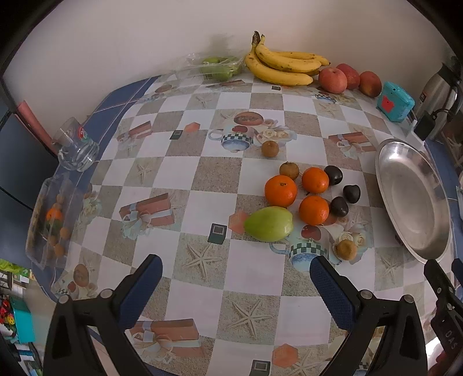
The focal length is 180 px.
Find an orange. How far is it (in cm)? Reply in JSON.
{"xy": [280, 188], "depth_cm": 19.9}
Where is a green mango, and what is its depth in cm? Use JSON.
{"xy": [270, 224], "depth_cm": 18.3}
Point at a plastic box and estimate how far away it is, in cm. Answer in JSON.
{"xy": [192, 67], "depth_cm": 33.5}
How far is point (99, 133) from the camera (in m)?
0.36
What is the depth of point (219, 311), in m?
0.18
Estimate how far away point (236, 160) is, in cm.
26.0
